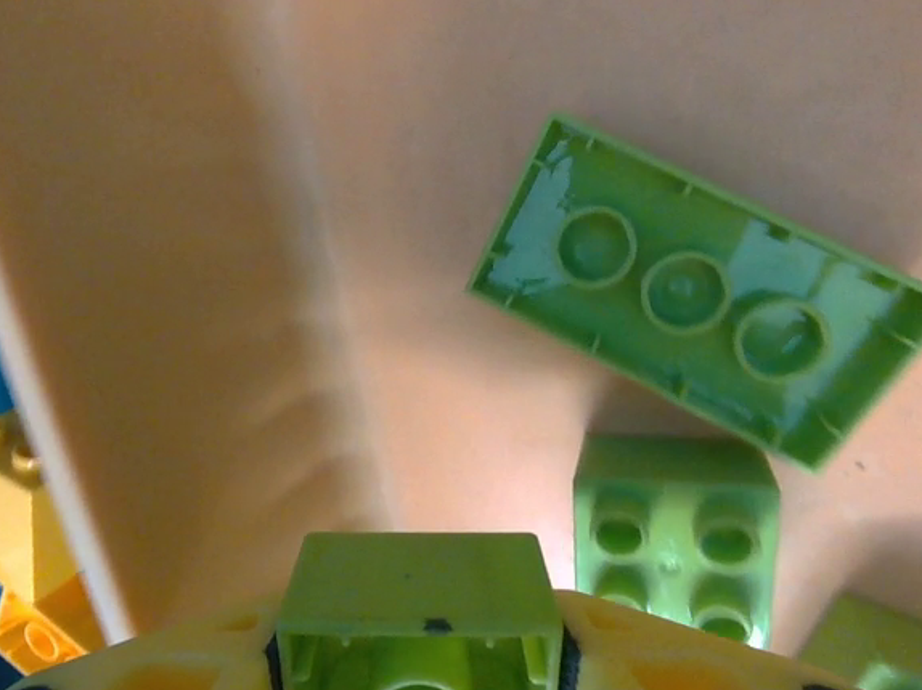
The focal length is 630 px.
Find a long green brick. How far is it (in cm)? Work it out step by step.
Position in the image: (699, 291)
Edge pixels: (511, 203), (883, 386)
Apparent span = √((883 - 511)² + (386 - 203)²) = 415 px
True span ≈ 6.3 cm
Depth = focal length · true span / apparent span = 630 · 6.3 / 415 = 9.6 cm
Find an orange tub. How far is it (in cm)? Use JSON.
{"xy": [171, 236], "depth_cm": 10.5}
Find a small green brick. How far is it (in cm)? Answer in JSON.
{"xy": [421, 612], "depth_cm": 7.6}
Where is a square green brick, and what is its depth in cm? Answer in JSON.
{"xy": [675, 533], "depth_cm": 10.4}
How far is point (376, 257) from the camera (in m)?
0.128
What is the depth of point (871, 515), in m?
0.111
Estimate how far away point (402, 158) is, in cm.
12.0
